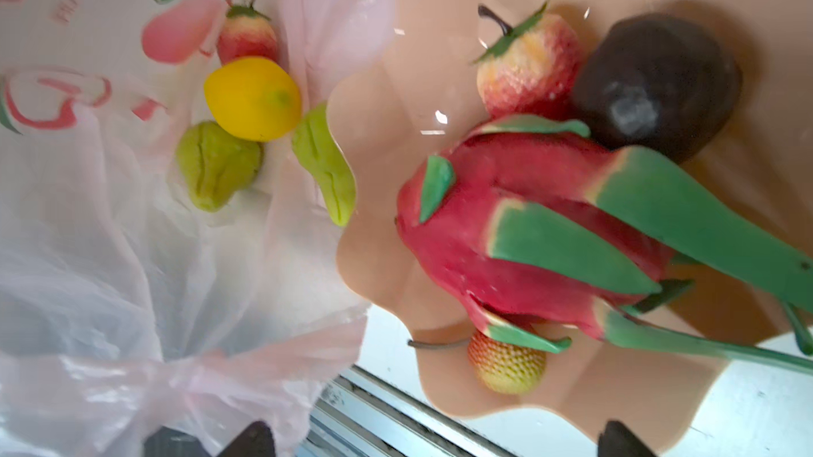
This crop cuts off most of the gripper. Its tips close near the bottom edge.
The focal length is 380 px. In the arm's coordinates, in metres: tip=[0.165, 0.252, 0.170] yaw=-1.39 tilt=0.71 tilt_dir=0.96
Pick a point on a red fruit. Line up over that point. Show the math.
Red fruit: pixel (508, 367)
Where the gripper would land: (525, 351)
Gap right in the image ≈ -0.011 m
Gap up in the image ≈ -0.010 m
Image right, in the arm's axes = (cos(yaw), sin(yaw)) = (cos(-1.39), sin(-1.39)) = (0.180, -0.984)
Image up, in the arm's axes = (-sin(yaw), cos(yaw)) = (0.984, 0.180)
Move = gap right * image right + gap up * image up = -0.011 * (0.180, -0.984) + (-0.010) * (0.984, 0.180) = (-0.012, 0.009) m
New position = tip + move = (0.165, 0.252) + (-0.012, 0.009) = (0.153, 0.261) m
Length of the move = sqrt((-0.012)^2 + 0.009^2) = 0.015 m
Lined up before the move (within 0.02 m)? 0.015 < 0.02, so yes
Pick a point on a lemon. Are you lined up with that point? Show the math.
Lemon: pixel (252, 96)
Where the gripper would land: (525, 351)
Gap right in the image ≈ -0.226 m
Gap up in the image ≈ 0.150 m
Image right, in the arm's axes = (cos(yaw), sin(yaw)) = (cos(-1.39), sin(-1.39)) = (0.180, -0.984)
Image up, in the arm's axes = (-sin(yaw), cos(yaw)) = (0.984, 0.180)
Move = gap right * image right + gap up * image up = -0.226 * (0.180, -0.984) + 0.150 * (0.984, 0.180) = (0.107, 0.249) m
New position = tip + move = (0.165, 0.252) + (0.107, 0.249) = (0.272, 0.501) m
Length of the move = sqrt(0.107^2 + 0.249^2) = 0.271 m
Lined up (within 0.02 m)? 0.271 >= 0.02, so no
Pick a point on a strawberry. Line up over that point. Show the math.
Strawberry: pixel (248, 39)
Where the gripper would land: (525, 351)
Gap right in the image ≈ -0.251 m
Gap up in the image ≈ 0.205 m
Image right, in the arm's axes = (cos(yaw), sin(yaw)) = (cos(-1.39), sin(-1.39)) = (0.180, -0.984)
Image up, in the arm's axes = (-sin(yaw), cos(yaw)) = (0.984, 0.180)
Move = gap right * image right + gap up * image up = -0.251 * (0.180, -0.984) + 0.205 * (0.984, 0.180) = (0.157, 0.284) m
New position = tip + move = (0.165, 0.252) + (0.157, 0.284) = (0.322, 0.536) m
Length of the move = sqrt(0.157^2 + 0.284^2) = 0.325 m
Lined up before the move (within 0.02 m)? 0.325 >= 0.02, so no
